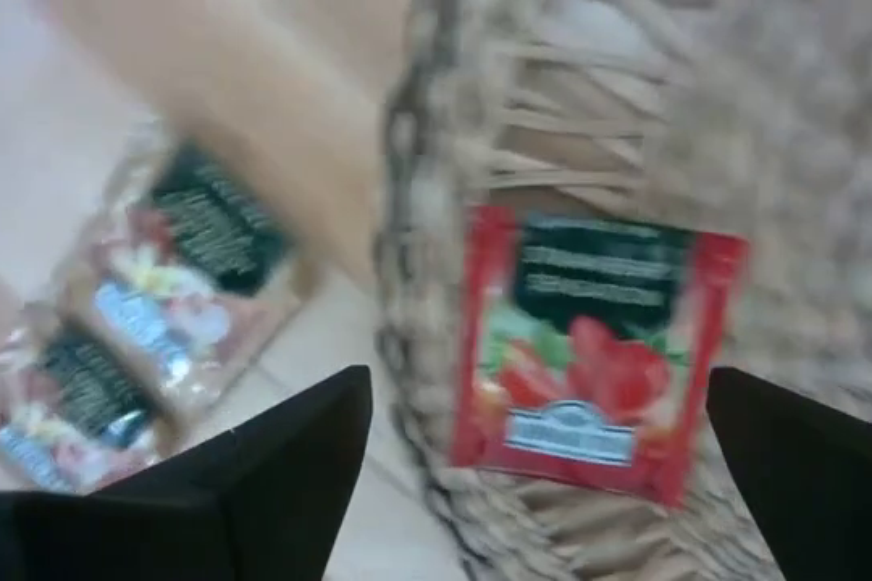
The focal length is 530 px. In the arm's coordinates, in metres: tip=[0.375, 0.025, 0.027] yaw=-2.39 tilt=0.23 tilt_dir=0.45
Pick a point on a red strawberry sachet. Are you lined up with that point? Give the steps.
Red strawberry sachet: at (595, 309)
Going straight down, the gripper lands at: (556, 334)
Error right in the image ≈ 0.010 m
Error up in the image ≈ 0.007 m
Image right, in the arm's axes = (cos(yaw), sin(yaw)) = (cos(-2.39), sin(-2.39)) = (-0.731, -0.683)
Image up, in the arm's axes = (-sin(yaw), cos(yaw)) = (0.683, -0.731)
Move = error right · image right + error up · image up = 0.010 · (-0.731, -0.683) + 0.007 · (0.683, -0.731) = (-0.003, -0.012) m
Goal = tip + move = (0.375, 0.025) + (-0.003, -0.012) = (0.372, 0.013) m
Distance to move = √((-0.003)² + (-0.012)²) = 0.012 m
Lined up (within 0.02 m)? 0.012 < 0.02, so yes
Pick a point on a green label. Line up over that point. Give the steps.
Green label: at (228, 236)
Going straight down, the gripper lands at: (556, 334)
Error right in the image ≈ -0.096 m
Error up in the image ≈ 0.021 m
Image right, in the arm's axes = (cos(yaw), sin(yaw)) = (cos(-2.39), sin(-2.39)) = (-0.731, -0.683)
Image up, in the arm's axes = (-sin(yaw), cos(yaw)) = (0.683, -0.731)
Move = error right · image right + error up · image up = -0.096 · (-0.731, -0.683) + 0.021 · (0.683, -0.731) = (0.085, 0.050) m
Goal = tip + move = (0.375, 0.025) + (0.085, 0.050) = (0.460, 0.075) m
Distance to move = √(0.085² + 0.050²) = 0.099 m
Lined up before the move (within 0.02 m)? 0.099 ≥ 0.02, so no
